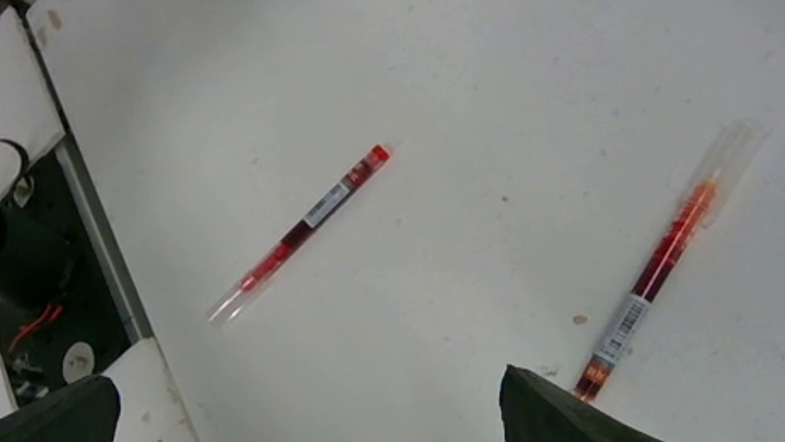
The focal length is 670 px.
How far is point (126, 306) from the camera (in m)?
0.445
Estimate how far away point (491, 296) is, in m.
0.318
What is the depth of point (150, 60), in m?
0.495
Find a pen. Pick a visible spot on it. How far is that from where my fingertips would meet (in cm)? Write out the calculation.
Where the fingertips would meet: at (307, 387), depth ≈ 14.9 cm
Pen: at (367, 167), depth ≈ 36.8 cm
Forward = object depth - fingertip depth = 36.8 - 14.9 = 21.9 cm
Right of the fingertips ≈ 2.5 cm
Down from the fingertips ≈ -9.2 cm
Total distance = √(forward² + right² + down²) = √(21.9² + 2.5² + (-9.2)²) = 23.9 cm
